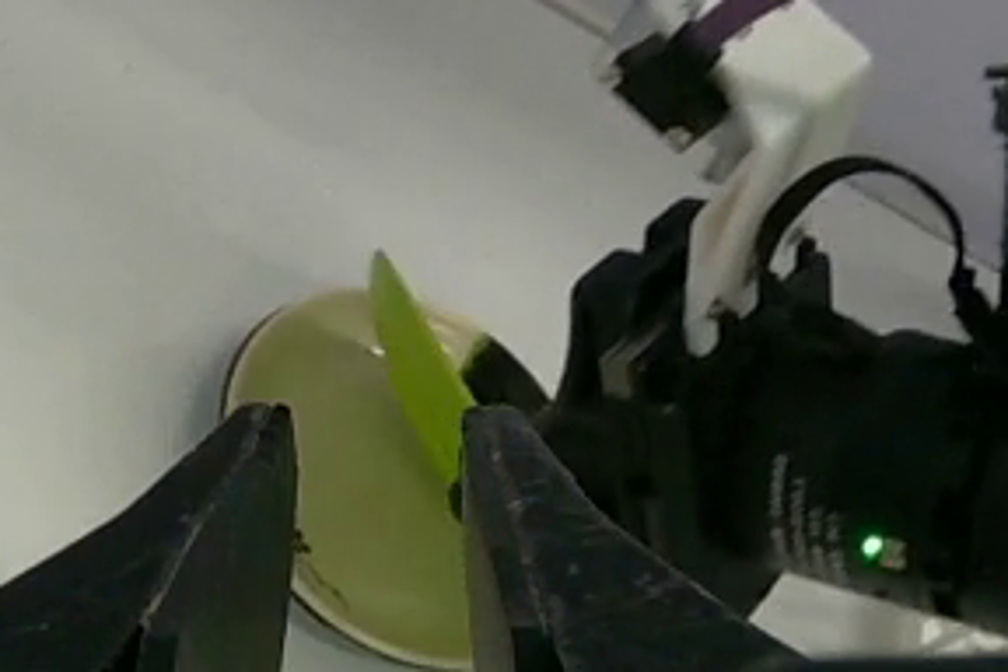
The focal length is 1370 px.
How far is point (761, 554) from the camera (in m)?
0.299
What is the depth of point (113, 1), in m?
0.566
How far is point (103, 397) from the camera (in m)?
0.460
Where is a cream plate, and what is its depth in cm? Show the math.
Location: (348, 526)
Endpoints: (284, 311), (416, 662)
Size in pixels = sqrt((416 - 284)^2 + (662 - 311)^2) = 375 px
True size ≈ 13.1 cm
Depth = focal length * true size / size in pixels = 1370 * 13.1 / 375 = 47.9 cm
